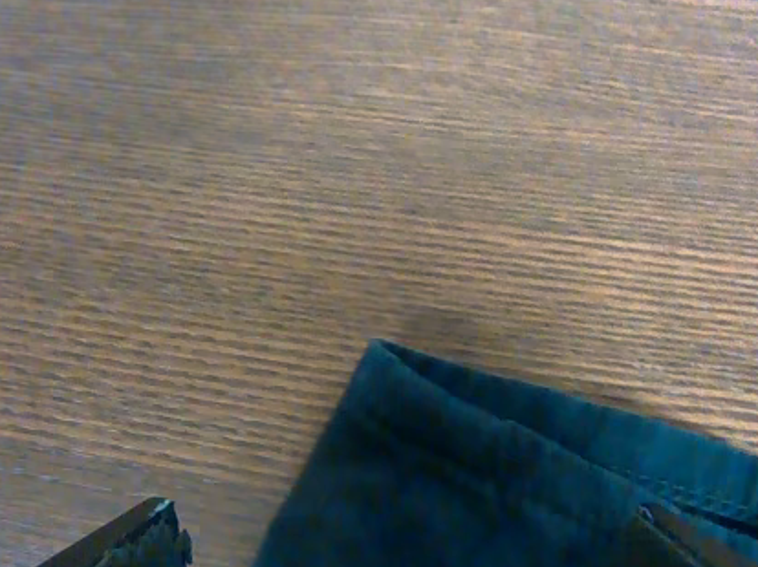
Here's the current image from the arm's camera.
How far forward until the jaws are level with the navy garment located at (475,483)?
1.9 cm

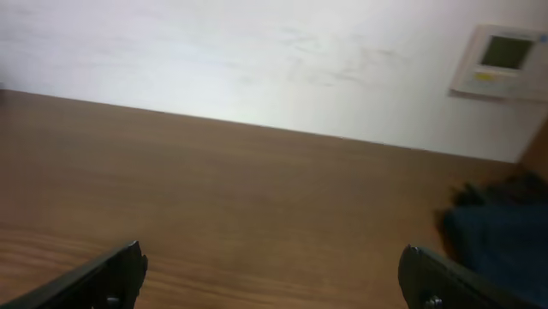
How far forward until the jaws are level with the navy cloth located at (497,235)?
20.4 cm

